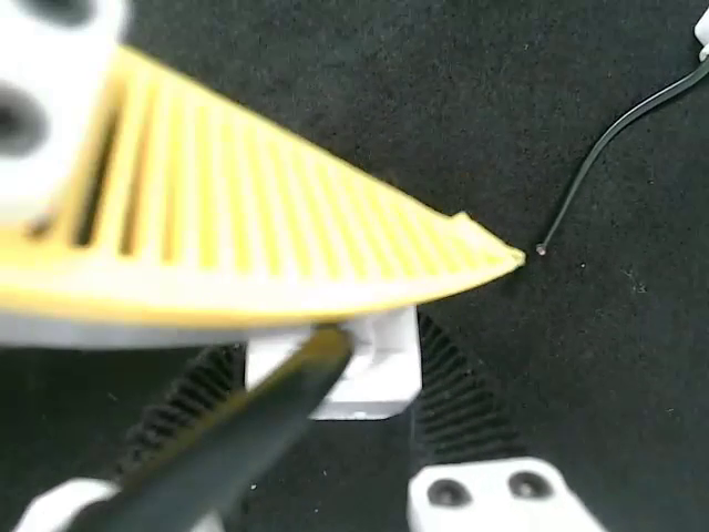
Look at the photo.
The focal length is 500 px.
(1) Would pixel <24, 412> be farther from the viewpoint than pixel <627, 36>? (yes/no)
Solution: no
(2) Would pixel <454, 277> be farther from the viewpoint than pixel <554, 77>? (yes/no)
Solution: no
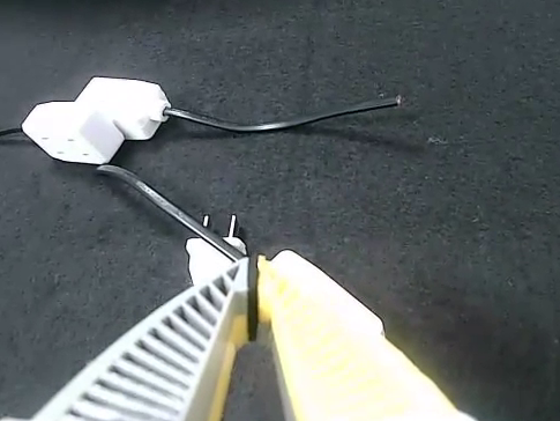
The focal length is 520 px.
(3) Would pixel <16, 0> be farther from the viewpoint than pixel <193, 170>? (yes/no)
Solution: yes
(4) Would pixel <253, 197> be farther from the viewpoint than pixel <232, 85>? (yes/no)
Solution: no
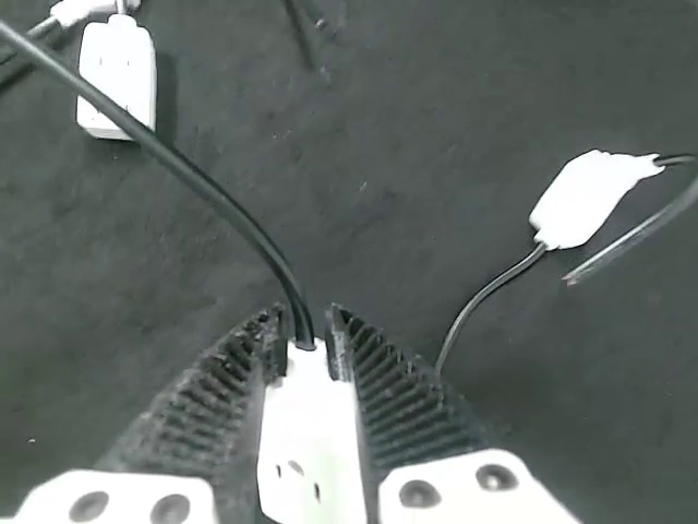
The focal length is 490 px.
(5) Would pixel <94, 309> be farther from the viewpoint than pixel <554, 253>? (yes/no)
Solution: no
